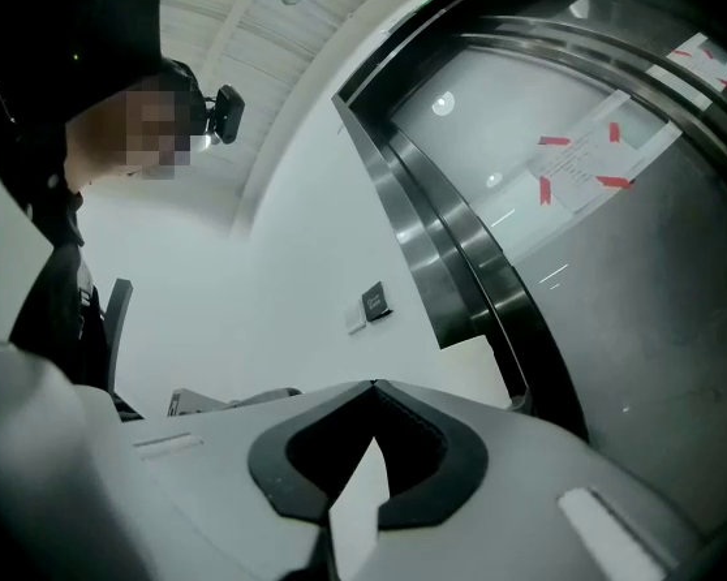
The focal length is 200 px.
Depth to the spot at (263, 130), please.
The camera sees the spot at (263, 130) at a depth of 321.5 centimetres.

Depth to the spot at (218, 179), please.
The camera sees the spot at (218, 179) at a depth of 378.0 centimetres.

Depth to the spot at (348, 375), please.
The camera sees the spot at (348, 375) at a depth of 59.6 centimetres.

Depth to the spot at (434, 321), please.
The camera sees the spot at (434, 321) at a depth of 36.0 centimetres.

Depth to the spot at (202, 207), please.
The camera sees the spot at (202, 207) at a depth of 358.2 centimetres.

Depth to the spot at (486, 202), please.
The camera sees the spot at (486, 202) at a depth of 51.9 centimetres.

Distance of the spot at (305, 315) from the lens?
Relative to the camera, the spot at (305, 315) sits at a depth of 91.5 centimetres.

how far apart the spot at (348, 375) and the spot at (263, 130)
The spot at (263, 130) lies at a distance from the spot at (348, 375) of about 489.0 centimetres.

